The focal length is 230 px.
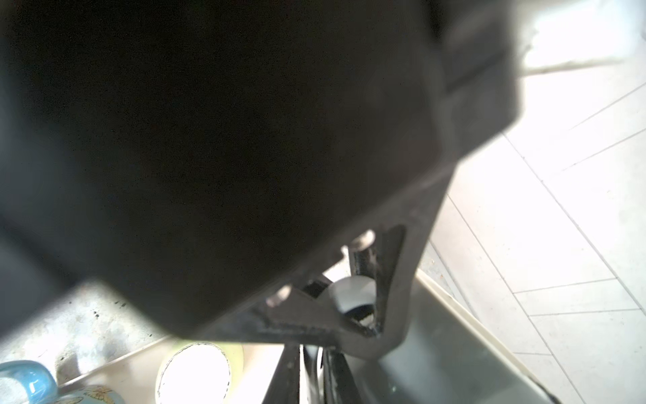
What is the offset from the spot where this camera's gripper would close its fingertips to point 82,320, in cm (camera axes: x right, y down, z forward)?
(-26.9, 6.1, 17.2)

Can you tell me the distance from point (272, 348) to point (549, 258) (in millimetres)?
419

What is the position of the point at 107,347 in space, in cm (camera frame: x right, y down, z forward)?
(-23.9, 14.1, 26.4)

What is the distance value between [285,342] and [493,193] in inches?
17.25

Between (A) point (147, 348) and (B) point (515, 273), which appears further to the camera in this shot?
(B) point (515, 273)

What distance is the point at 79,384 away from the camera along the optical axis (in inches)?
9.48

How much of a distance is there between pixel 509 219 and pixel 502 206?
0.022 metres

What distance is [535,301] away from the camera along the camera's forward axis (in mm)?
360

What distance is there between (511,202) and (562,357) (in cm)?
23.7

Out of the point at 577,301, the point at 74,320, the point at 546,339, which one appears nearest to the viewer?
the point at 74,320

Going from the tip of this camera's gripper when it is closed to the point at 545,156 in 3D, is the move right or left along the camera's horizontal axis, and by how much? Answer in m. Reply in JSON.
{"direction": "right", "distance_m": 0.317}

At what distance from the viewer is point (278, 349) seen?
0.312 meters

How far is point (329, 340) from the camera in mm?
72

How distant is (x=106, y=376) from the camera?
0.825ft

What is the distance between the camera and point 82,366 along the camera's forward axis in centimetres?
25.1

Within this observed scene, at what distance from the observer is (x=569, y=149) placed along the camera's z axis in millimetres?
286

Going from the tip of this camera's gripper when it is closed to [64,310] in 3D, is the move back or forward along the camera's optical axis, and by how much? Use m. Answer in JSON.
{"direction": "forward", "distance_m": 0.171}

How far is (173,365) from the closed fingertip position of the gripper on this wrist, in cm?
16.6

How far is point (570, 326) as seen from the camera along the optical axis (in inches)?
13.06

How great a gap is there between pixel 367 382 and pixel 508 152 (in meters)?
0.398

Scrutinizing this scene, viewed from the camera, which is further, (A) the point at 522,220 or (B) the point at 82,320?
(A) the point at 522,220

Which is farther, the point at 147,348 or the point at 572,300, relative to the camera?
the point at 572,300

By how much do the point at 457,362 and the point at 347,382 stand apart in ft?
0.139

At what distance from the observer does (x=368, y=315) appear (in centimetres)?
8.6

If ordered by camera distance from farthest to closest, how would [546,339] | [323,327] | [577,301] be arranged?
[546,339] > [577,301] > [323,327]

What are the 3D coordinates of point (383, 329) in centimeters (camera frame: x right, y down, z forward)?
(2.5, 3.7, 8.0)

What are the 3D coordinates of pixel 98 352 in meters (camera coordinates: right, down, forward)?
(-0.246, 0.144, 0.260)
